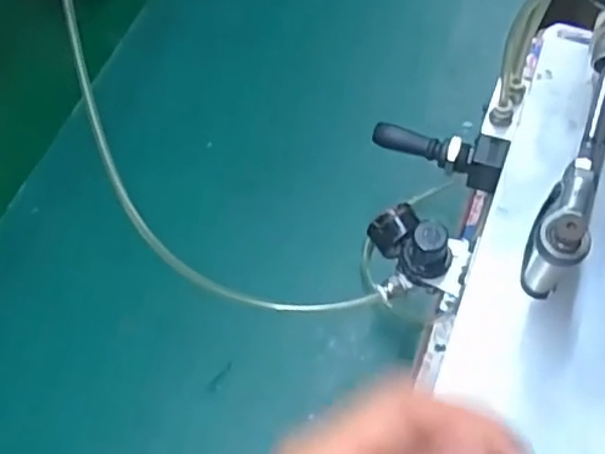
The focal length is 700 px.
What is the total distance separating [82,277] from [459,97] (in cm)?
35.0

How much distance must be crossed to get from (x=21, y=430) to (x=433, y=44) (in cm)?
47.5

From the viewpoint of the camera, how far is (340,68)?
659mm

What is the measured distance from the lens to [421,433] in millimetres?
222

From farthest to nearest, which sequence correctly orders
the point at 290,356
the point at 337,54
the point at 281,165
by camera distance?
the point at 337,54
the point at 281,165
the point at 290,356

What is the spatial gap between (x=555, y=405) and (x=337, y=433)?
0.148 m

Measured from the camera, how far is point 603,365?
0.329 metres

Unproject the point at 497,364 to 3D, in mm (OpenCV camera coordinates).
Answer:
(96, 68, 344)

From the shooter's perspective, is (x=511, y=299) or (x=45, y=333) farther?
(x=45, y=333)

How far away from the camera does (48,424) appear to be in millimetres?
500

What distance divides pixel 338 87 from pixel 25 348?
13.60 inches

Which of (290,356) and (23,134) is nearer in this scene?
(290,356)

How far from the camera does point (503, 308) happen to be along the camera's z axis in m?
0.356

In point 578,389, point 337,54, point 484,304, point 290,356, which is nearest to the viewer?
point 578,389

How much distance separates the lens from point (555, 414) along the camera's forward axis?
325 mm

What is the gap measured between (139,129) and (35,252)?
128 millimetres

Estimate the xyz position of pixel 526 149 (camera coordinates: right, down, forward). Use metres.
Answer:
(0.129, -0.045, 0.396)

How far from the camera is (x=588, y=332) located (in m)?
0.339

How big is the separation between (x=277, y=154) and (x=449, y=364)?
0.994 feet

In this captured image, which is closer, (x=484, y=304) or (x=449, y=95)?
(x=484, y=304)

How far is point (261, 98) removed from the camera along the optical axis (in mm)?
633

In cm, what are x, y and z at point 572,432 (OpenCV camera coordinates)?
(12.5, 9.5, 31.9)

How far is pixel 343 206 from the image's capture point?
1.888 feet
